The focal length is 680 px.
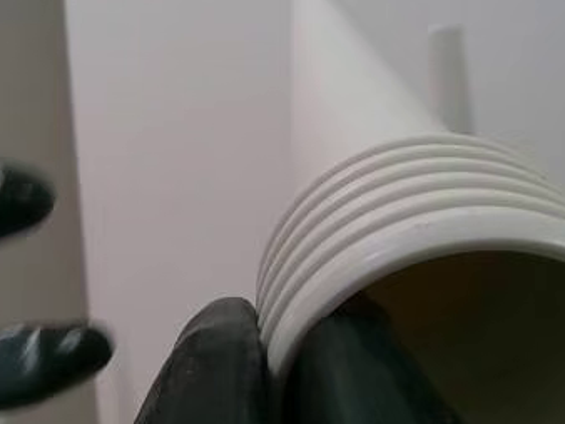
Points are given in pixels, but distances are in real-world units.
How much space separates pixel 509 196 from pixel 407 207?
0.01 meters

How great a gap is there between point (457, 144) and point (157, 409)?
5.5cm

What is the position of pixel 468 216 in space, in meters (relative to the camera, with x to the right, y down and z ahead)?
(0.020, 0.001, 0.076)

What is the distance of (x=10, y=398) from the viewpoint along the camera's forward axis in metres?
0.19

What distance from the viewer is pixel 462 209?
0.254ft

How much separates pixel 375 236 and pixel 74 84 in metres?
0.81

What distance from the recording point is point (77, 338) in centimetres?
19.9

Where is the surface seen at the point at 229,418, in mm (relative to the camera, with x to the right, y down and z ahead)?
(-5, 19, 62)

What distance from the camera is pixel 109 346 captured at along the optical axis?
203 mm

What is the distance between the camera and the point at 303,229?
8.7 cm

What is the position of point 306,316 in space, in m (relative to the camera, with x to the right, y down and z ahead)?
(0.003, 0.012, 0.075)

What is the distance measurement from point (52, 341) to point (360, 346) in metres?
0.15

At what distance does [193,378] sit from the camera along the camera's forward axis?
6.7cm

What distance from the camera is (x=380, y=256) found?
7.4cm

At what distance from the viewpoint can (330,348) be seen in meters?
0.07

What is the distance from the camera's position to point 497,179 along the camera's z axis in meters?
0.09
